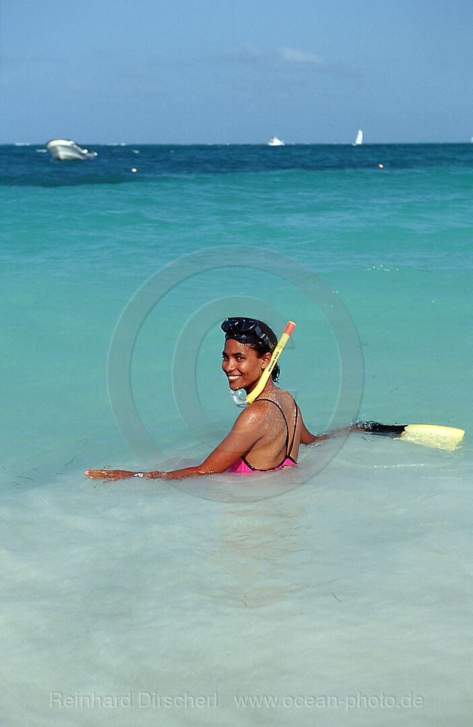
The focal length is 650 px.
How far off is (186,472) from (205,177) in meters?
25.2

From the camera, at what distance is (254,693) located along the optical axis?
2.31 m

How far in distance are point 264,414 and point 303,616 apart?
1294 mm

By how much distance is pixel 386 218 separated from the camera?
1608 centimetres

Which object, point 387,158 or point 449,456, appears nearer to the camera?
point 449,456

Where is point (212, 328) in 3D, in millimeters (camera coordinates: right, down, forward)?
(-314, -458, 8469)

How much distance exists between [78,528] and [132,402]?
2.76 meters

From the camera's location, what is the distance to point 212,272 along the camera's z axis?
36.6 feet

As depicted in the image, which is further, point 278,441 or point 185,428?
point 185,428

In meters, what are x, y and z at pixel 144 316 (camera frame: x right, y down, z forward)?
(-1.27, -0.64, 8.98)

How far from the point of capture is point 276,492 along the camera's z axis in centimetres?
375

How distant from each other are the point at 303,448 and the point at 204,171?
3077 centimetres

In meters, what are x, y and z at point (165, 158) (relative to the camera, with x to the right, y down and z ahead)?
(-5.91, -17.15, 54.62)

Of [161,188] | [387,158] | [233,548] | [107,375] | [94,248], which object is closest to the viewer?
[233,548]

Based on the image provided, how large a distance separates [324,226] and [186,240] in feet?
11.1

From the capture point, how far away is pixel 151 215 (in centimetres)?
1658

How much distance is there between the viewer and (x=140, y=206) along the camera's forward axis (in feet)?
59.0

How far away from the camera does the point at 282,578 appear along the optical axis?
2877 millimetres

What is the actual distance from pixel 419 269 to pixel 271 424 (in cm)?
811

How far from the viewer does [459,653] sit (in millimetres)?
2389

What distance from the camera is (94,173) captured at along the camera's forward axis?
32594mm

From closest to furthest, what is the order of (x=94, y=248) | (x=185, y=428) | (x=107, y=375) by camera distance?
(x=185, y=428)
(x=107, y=375)
(x=94, y=248)

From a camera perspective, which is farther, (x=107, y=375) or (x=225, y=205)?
(x=225, y=205)
